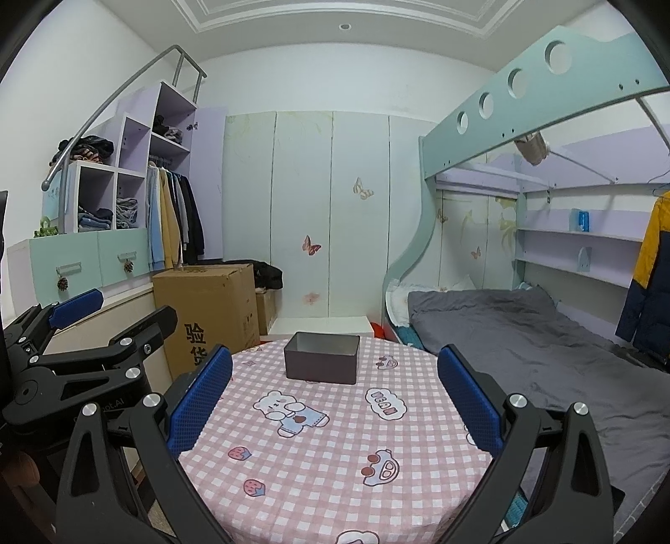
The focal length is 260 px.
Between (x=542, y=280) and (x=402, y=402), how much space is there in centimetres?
181.3

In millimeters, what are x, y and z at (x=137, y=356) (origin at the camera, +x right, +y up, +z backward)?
(-87, -37, -86)

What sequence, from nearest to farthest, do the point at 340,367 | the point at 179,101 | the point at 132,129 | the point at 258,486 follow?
the point at 258,486 < the point at 340,367 < the point at 132,129 < the point at 179,101

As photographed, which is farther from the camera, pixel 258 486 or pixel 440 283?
pixel 440 283

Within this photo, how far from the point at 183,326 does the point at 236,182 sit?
104.2cm

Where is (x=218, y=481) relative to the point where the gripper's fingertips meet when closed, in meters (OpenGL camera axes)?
(-0.144, -0.221, -0.089)

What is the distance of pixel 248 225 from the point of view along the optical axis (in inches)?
65.41

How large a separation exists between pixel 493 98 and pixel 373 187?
40.15 inches

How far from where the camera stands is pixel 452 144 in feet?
3.69

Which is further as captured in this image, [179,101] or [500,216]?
[500,216]

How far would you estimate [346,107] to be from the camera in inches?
61.60

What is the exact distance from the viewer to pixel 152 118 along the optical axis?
976 mm

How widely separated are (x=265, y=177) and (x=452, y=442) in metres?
1.72

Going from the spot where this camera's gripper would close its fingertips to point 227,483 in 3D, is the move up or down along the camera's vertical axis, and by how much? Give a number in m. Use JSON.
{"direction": "down", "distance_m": 0.221}

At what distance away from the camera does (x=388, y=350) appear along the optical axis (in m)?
0.60

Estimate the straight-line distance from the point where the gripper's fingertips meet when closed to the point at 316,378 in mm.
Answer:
386

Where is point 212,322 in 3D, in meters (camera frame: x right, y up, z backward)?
(-0.531, -0.216, -1.029)

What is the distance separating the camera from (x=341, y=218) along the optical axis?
1.68 meters

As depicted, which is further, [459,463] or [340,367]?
[340,367]

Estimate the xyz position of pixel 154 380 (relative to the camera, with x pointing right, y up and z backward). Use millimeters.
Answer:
(-861, -516, -945)

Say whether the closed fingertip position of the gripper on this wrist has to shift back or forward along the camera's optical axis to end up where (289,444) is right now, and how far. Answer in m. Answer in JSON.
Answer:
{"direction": "forward", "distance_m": 0.176}

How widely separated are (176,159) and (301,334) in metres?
1.67

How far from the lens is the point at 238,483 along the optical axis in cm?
22.2

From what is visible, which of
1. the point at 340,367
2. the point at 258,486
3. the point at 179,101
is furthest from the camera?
the point at 179,101

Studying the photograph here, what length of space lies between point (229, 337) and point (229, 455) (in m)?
0.84

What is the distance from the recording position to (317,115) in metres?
1.56

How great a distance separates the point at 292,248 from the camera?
1.70 metres
